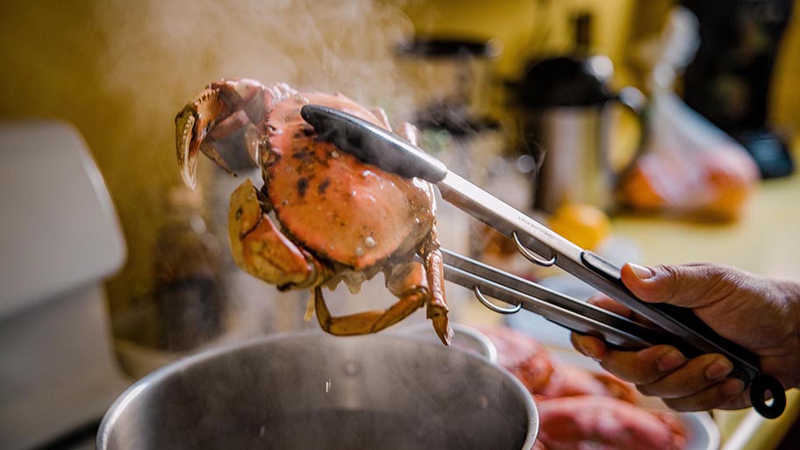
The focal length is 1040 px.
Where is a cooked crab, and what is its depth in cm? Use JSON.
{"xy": [317, 205], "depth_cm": 63.0}
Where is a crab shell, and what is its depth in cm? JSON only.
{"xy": [339, 191], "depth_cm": 63.5}
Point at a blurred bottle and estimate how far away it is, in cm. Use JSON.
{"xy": [187, 276], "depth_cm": 110.7}
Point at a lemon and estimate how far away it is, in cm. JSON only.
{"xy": [581, 224], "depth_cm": 143.7}
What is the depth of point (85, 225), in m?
1.00
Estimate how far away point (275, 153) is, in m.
0.65
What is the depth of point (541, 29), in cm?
182.4
